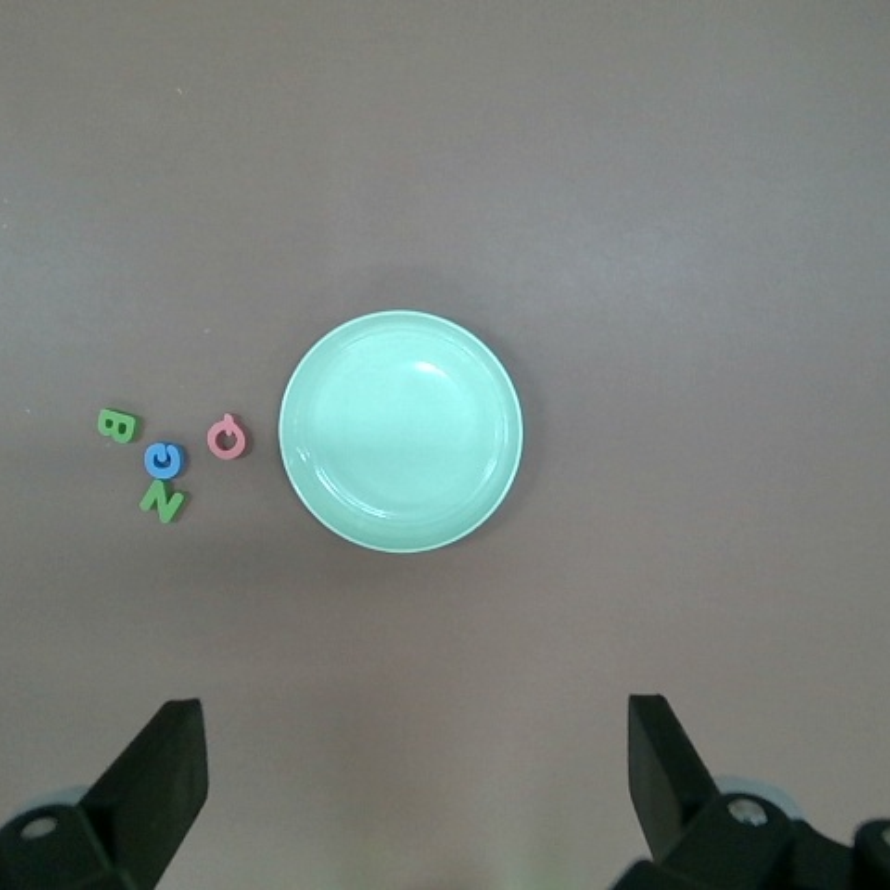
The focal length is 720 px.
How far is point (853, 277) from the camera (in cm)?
58.1
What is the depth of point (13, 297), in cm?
60.0
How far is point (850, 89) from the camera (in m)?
0.56
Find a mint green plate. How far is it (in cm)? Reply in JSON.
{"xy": [399, 418], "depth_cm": 60.3}
